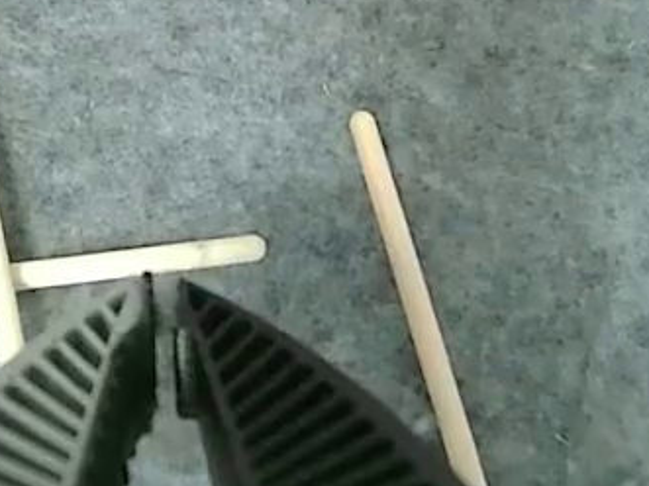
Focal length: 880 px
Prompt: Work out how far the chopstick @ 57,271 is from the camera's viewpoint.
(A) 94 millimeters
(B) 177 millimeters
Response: B

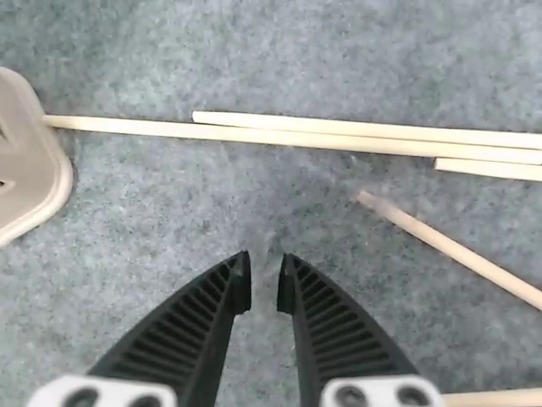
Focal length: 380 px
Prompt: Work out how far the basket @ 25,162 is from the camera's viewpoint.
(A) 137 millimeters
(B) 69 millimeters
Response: A

